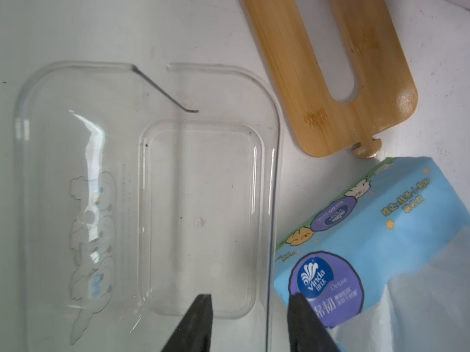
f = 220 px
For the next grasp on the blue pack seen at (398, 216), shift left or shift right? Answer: right
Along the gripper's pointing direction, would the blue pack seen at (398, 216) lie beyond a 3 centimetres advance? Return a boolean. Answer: true
